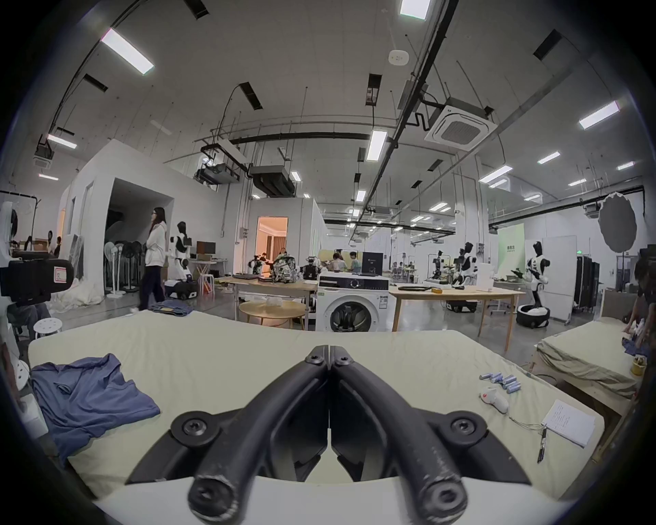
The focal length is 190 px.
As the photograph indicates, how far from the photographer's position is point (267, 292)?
172.0cm

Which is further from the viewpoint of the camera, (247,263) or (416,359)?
(247,263)

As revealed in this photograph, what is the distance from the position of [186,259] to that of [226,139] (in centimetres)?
273.5

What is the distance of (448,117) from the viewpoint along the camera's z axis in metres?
2.088

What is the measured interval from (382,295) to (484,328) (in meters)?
2.564

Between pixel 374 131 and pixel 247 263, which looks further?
pixel 247 263

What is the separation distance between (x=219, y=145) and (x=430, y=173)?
27.425ft

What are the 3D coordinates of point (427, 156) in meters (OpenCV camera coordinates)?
(3.938, -4.224, 6.302)

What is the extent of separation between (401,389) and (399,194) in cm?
960.2

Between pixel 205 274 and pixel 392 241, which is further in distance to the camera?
pixel 392 241

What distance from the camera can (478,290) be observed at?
1727mm

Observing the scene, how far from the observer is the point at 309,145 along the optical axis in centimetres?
661.0

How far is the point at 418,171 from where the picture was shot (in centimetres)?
770.1

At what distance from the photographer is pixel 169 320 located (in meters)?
0.839

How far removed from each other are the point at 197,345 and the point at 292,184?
6626 millimetres

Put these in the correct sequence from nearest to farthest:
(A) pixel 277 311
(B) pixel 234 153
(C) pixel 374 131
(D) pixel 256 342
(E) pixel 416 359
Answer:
(E) pixel 416 359, (D) pixel 256 342, (A) pixel 277 311, (C) pixel 374 131, (B) pixel 234 153

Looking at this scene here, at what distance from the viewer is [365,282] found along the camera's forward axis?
1.563 m

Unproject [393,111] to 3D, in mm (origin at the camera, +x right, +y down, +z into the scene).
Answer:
(1908, -4360, 4306)

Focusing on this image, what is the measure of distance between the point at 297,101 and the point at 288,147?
2.641m

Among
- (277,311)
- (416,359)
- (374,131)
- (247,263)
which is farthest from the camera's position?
(247,263)

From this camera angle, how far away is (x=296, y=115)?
4811mm

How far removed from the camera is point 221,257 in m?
5.880

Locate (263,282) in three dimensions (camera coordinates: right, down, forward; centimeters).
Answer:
(-60.4, 18.5, 174.8)
